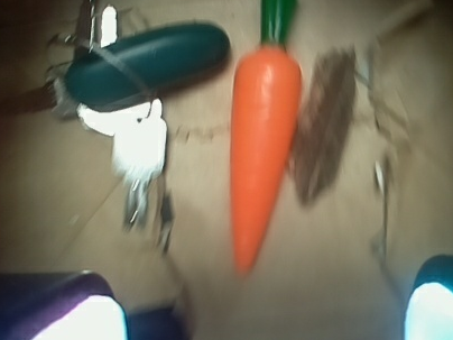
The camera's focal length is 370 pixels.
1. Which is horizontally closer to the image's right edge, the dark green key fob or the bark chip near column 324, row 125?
the bark chip
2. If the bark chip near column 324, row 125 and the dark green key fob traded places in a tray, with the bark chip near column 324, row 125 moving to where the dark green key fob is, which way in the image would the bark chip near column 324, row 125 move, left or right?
left
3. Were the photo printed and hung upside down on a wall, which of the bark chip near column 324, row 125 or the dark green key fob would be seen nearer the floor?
the dark green key fob
